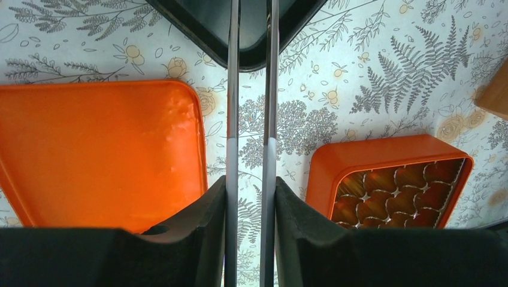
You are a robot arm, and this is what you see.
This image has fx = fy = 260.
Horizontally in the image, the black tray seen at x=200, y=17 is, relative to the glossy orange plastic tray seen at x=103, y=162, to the right.
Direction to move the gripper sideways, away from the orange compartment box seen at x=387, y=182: left.
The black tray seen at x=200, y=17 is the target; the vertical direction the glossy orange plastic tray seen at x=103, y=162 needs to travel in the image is up.
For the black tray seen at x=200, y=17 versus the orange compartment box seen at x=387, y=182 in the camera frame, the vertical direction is up.
